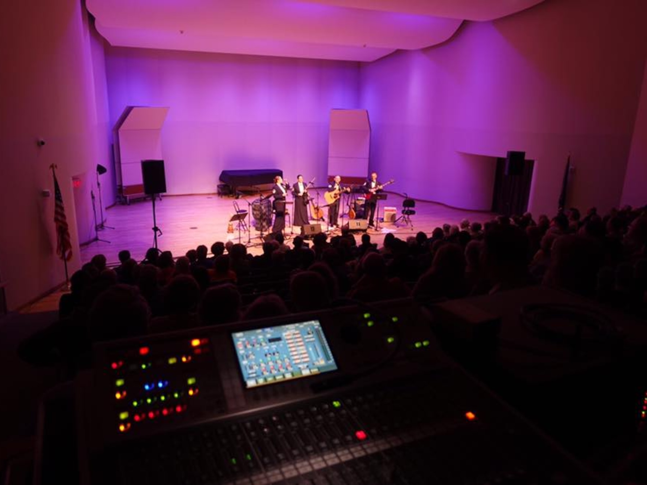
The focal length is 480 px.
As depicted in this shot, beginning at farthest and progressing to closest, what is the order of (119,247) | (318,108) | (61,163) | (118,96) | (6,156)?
(318,108) > (118,96) > (119,247) > (61,163) > (6,156)

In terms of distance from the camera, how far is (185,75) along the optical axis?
1587cm

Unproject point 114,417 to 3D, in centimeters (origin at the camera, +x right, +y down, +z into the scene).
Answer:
(-55, 46, 125)

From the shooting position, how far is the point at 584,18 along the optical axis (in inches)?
383

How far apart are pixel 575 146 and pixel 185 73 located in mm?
11877

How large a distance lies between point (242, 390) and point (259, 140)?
54.5 feet

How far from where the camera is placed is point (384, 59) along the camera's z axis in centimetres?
1673

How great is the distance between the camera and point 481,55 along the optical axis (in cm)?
1243

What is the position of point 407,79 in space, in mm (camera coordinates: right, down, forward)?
(2702, -5239, 15574)

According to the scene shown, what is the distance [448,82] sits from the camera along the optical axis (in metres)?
13.9

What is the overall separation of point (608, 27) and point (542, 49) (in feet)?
4.88

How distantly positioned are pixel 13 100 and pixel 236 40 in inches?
352

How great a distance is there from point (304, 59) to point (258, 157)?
153 inches

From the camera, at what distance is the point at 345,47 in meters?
15.1

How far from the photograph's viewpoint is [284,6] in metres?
10.8

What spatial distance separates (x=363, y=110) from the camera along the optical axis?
17255 millimetres

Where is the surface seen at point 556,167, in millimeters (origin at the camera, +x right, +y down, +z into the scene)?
(5162, -1659, 10835)

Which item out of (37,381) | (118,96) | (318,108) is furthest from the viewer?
(318,108)

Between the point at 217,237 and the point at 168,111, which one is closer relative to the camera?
the point at 217,237

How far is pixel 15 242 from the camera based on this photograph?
6.36m

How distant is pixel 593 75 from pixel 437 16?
3.58 m

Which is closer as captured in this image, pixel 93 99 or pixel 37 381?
pixel 37 381

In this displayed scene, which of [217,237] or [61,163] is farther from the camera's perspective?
[217,237]
